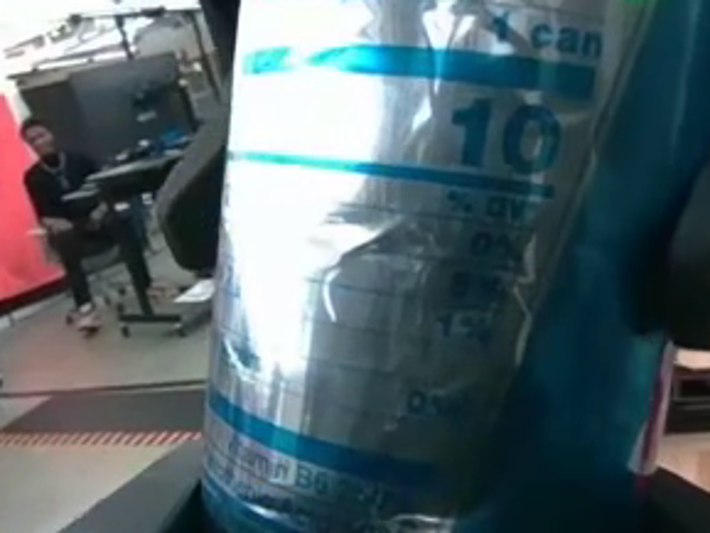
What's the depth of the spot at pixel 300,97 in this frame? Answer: ~73 millimeters.
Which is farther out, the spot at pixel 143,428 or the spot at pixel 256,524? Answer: The spot at pixel 143,428.
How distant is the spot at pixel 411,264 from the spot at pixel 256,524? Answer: ~30 millimeters.
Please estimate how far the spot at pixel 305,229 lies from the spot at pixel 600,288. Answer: ~27 millimeters.
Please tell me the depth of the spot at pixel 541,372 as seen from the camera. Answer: ~70 millimeters.
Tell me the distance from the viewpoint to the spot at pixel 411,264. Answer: ~70 millimeters.
